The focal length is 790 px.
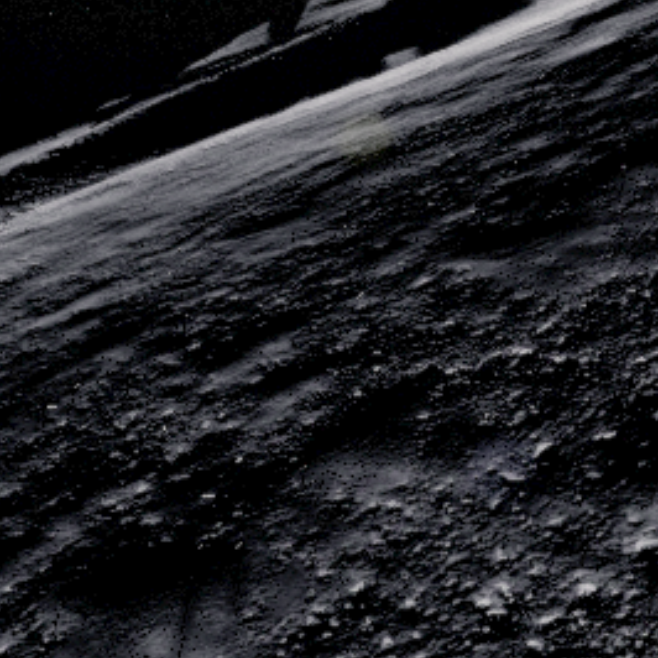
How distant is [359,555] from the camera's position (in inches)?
179

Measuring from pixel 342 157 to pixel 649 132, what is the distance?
501 cm

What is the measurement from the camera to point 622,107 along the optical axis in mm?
8800

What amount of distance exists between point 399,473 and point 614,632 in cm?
179

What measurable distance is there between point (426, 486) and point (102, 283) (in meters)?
7.26

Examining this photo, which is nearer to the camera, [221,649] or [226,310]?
[221,649]

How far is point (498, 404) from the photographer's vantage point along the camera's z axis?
16.9 ft

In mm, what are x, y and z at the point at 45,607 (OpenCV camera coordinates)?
(-1752, 1742, 5393)

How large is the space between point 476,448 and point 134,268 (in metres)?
7.20

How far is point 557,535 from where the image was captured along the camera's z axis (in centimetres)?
404

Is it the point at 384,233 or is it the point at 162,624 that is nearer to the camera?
the point at 162,624

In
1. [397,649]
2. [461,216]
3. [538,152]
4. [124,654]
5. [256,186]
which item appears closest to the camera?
[397,649]

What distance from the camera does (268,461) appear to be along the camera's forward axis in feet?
18.8

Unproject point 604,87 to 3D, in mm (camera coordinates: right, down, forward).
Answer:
(3551, -3105, 9640)

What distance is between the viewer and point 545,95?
1035 centimetres

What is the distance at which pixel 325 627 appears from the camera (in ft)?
13.9

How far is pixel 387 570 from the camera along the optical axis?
14.3 feet

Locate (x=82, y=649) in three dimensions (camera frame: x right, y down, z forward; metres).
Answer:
(-1.38, 1.83, 4.90)

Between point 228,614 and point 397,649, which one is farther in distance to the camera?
point 228,614

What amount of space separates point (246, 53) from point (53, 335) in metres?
41.7

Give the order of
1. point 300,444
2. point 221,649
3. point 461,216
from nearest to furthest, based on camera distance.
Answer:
point 221,649, point 300,444, point 461,216

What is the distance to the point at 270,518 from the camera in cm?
517

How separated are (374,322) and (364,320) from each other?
0.14 m
